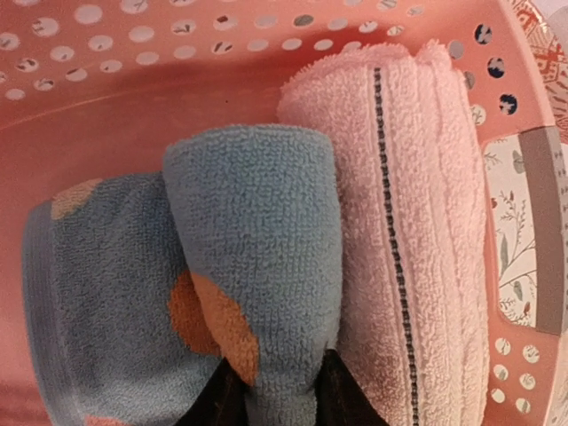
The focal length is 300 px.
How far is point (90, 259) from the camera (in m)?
0.089
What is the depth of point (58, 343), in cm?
8.1
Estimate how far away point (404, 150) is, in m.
0.083
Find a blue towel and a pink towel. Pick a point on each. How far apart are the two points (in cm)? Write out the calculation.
Blue towel: pixel (251, 190), depth: about 7.1 cm
Pink towel: pixel (391, 108), depth: about 8.4 cm
Gap in the image plane: about 4.8 cm
Depth gap = 8.4 - 7.1 = 1.3 cm
Total distance = sqrt(gap in the image plane^2 + depth gap^2) = sqrt(4.8^2 + 1.3^2) = 5.0 cm
